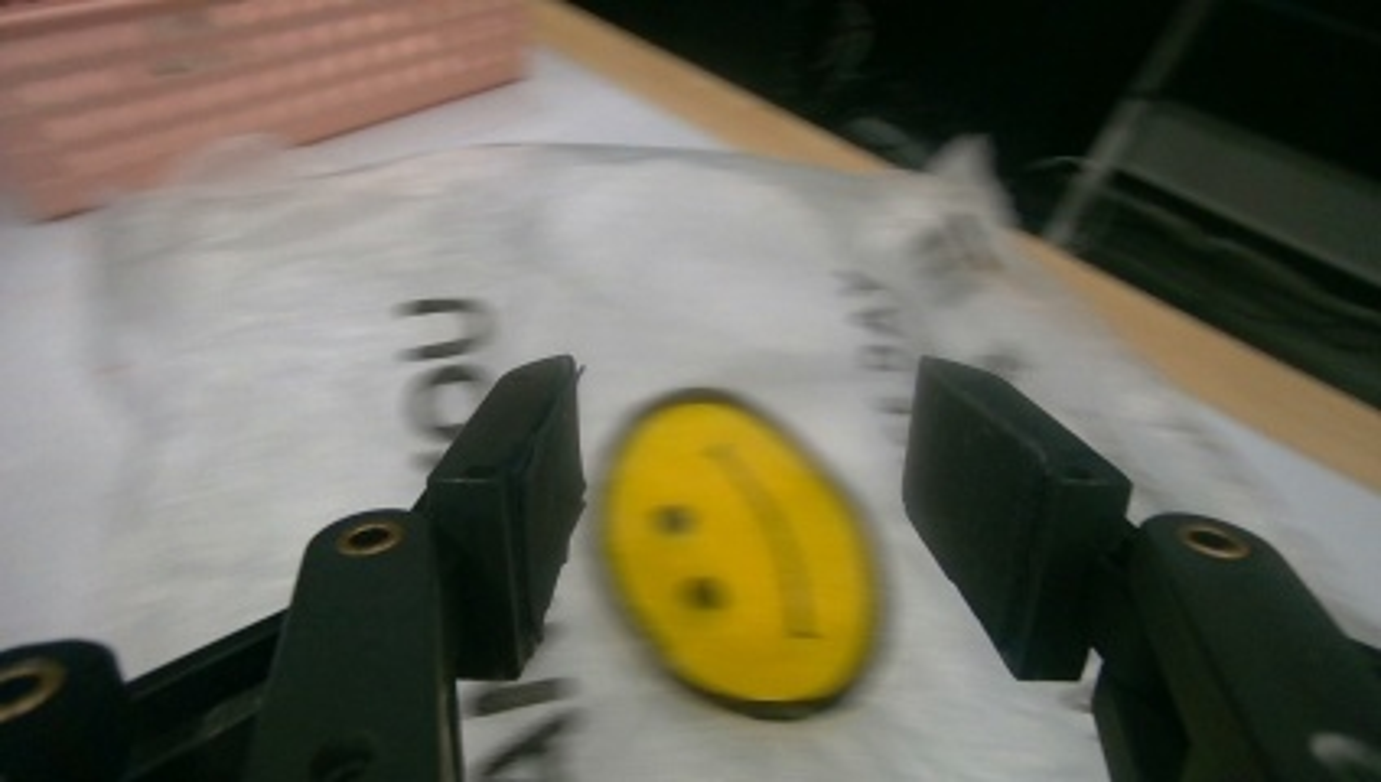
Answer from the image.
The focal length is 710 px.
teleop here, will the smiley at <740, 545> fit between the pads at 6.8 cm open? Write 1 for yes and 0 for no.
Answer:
0
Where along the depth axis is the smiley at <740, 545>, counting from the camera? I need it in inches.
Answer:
9.2 in
